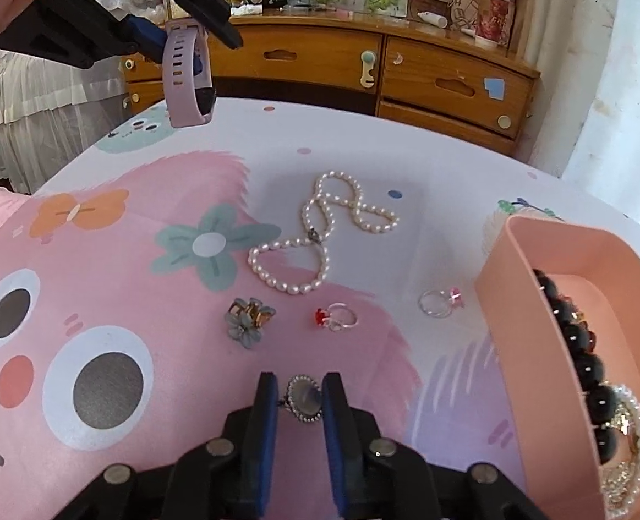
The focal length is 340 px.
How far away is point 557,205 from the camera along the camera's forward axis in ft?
0.859

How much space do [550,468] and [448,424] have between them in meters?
0.053

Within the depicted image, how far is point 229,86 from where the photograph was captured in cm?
81.6

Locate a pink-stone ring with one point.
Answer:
(442, 301)

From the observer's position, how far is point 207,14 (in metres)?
0.133

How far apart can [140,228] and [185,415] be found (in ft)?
0.447

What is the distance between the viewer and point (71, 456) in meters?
0.101

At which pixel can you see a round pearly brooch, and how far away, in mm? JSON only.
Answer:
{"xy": [302, 400], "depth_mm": 123}

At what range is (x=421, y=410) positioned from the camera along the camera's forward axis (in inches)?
5.22

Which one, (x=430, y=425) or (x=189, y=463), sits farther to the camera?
(x=430, y=425)

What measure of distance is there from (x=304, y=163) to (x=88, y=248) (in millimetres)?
176

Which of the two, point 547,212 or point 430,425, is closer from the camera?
point 430,425

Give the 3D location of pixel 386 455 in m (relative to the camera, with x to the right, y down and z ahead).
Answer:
(0.016, 0.045, 0.068)

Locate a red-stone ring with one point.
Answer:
(335,317)

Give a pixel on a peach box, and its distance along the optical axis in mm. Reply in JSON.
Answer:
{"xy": [506, 258], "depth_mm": 149}

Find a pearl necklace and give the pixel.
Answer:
(319, 239)

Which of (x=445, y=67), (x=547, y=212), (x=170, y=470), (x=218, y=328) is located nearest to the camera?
(x=170, y=470)

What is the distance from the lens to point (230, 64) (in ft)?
2.503

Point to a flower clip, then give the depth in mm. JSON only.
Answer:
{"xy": [248, 322], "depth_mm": 148}

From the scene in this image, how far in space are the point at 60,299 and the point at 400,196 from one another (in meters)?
0.243

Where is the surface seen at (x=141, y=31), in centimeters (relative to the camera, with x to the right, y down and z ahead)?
(-9.0, -12.5, 13.0)

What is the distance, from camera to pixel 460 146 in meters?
0.314

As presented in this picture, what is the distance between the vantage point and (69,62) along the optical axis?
0.411 ft
